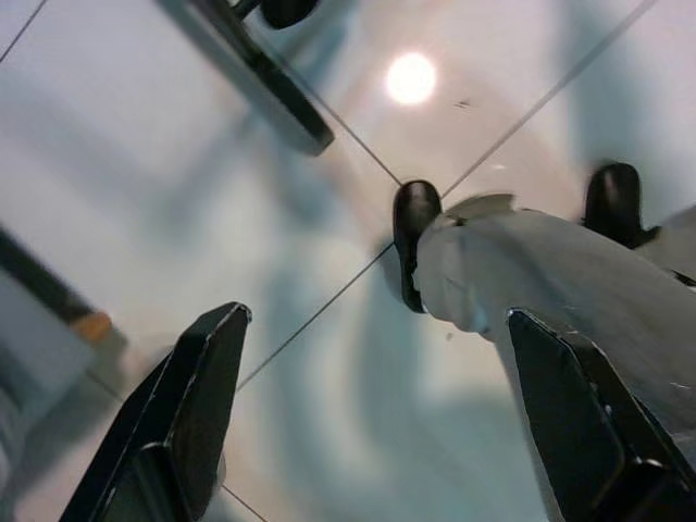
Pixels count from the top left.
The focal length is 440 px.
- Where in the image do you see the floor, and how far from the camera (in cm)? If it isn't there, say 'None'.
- (x=326, y=197), 62 centimetres
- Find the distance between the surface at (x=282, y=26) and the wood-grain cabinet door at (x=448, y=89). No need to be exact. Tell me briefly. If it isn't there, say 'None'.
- None
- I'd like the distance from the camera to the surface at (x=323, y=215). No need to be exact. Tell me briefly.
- Depth: 62 centimetres.
